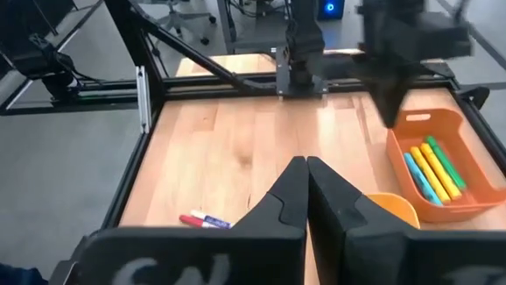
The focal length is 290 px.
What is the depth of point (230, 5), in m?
1.87
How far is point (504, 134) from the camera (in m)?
1.58
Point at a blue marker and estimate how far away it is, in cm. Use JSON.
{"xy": [425, 183], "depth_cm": 51.3}
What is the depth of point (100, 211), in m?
1.36
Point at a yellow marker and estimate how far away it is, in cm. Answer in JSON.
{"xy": [434, 162], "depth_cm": 53.7}
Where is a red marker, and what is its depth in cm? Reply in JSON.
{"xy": [187, 219], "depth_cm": 49.3}
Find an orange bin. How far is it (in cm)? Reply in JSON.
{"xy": [421, 123], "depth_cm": 56.3}
